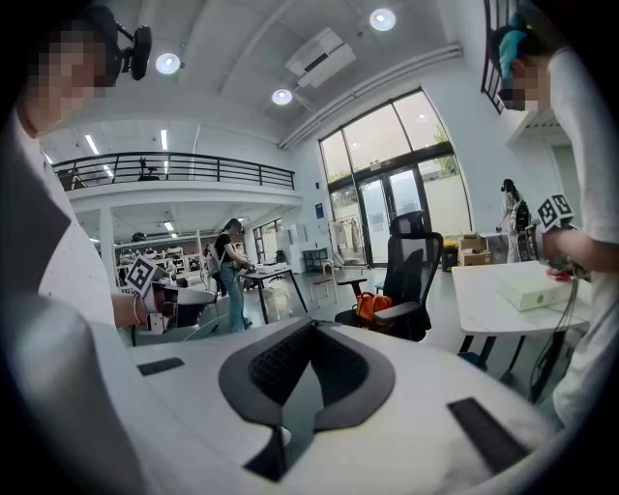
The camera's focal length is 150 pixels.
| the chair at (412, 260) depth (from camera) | 0.86 meters |
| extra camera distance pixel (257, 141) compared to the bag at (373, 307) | 3.47 meters |
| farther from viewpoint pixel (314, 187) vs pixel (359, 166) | pixel (314, 187) |
